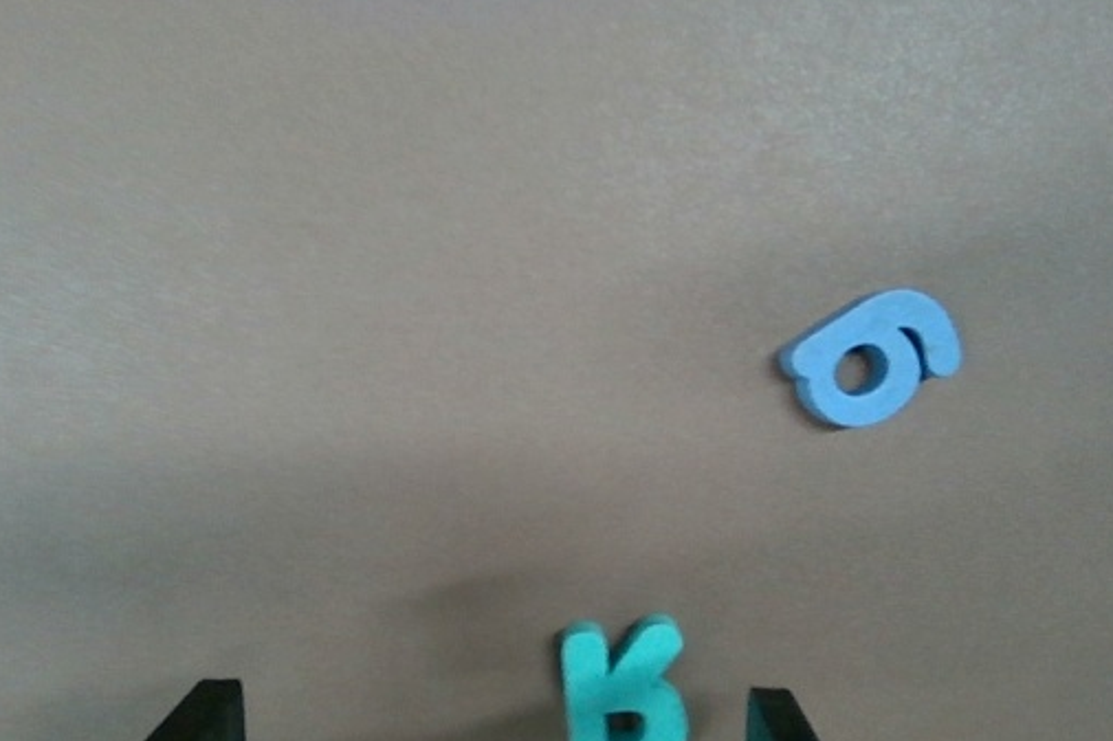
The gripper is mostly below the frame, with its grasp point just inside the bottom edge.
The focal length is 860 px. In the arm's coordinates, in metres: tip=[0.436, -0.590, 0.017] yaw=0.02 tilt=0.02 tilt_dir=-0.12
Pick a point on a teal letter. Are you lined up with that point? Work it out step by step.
Teal letter: pixel (623, 698)
Spot straight below the gripper: (501, 678)
Offset right in the picture ≈ 0.026 m
Offset up in the picture ≈ -0.002 m
Picture right, in the arm's axes = (cos(yaw), sin(yaw)) = (cos(0.02), sin(0.02)) = (1.000, 0.020)
Picture up, in the arm's axes = (-sin(yaw), cos(yaw)) = (-0.020, 1.000)
Move = offset right × picture right + offset up × picture up = 0.026 × (1.000, 0.020) + (-0.002) × (-0.020, 1.000) = (0.026, -0.001) m
Target = tip + move = (0.436, -0.590) + (0.026, -0.001) = (0.462, -0.591) m
Distance to move = √(0.026² + (-0.001)²) = 0.026 m
Lined up (within 0.02 m)? 0.026 ≥ 0.02, so no
